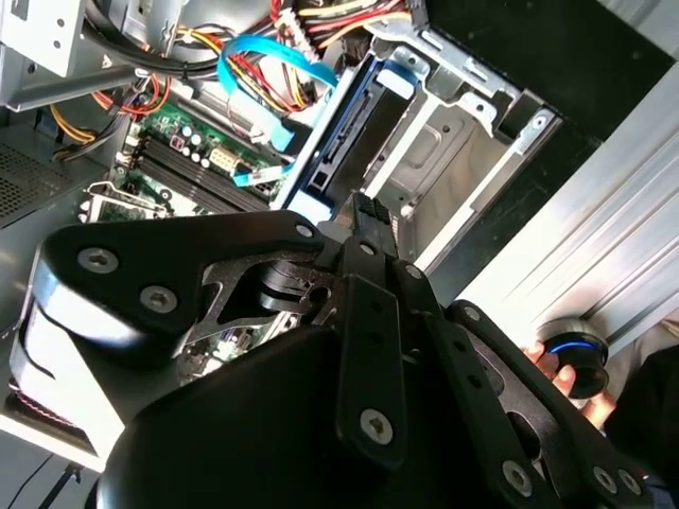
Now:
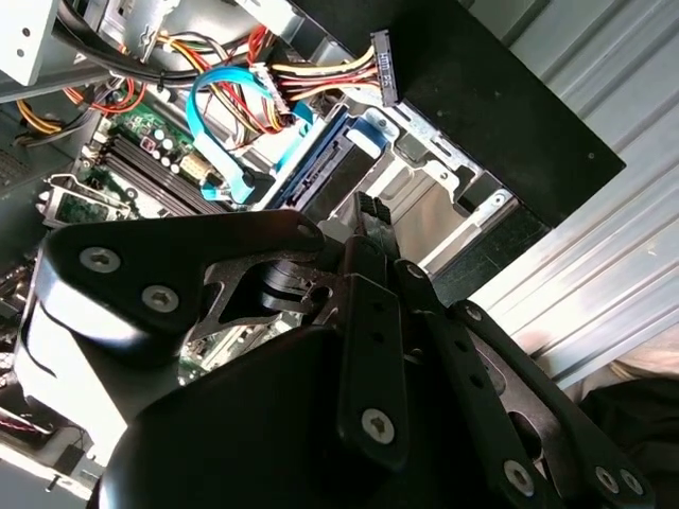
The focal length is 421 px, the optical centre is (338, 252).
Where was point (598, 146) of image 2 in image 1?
[643, 44]
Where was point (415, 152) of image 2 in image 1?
[447, 89]
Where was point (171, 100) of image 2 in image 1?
[194, 96]
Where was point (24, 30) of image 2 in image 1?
[59, 20]
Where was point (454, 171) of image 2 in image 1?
[491, 99]
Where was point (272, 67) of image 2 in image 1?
[298, 13]
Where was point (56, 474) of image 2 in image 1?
hidden
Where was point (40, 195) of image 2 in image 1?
[81, 205]
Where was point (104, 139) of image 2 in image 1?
[136, 142]
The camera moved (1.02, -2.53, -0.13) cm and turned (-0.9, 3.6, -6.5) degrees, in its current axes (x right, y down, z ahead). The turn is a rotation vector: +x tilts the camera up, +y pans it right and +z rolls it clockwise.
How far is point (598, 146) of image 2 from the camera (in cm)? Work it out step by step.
In image 1: (643, 44)
Lens distortion: small
Corrected for the turn = (643, 44) rotated by (0.9, -3.6, 6.5) degrees = (627, 78)
Disparity in y = 78 − 146 = -68 px
Pixels from centre = 78 − 252 = -174 px
Depth = (focal length × move down − pixels from centre × move ahead) / disparity = (421 × (-2.53) − (-174) × (-0.13)) / (-68) = (-1065.13 − 22.62) / (-68) = -1087.75 / (-68) = 16.0 cm
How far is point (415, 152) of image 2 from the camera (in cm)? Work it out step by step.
In image 1: (447, 89)
Lens distortion: small
Corrected for the turn = (447, 89) rotated by (0.9, -3.6, 6.5) degrees = (438, 96)
Disparity in y = 96 − 152 = -56 px
Pixels from centre = 96 − 252 = -156 px
Depth = (focal length × move down − pixels from centre × move ahead) / disparity = (421 × (-2.53) − (-156) × (-0.13)) / (-56) = (-1065.13 − 20.28) / (-56) = -1085.41 / (-56) = 19.4 cm
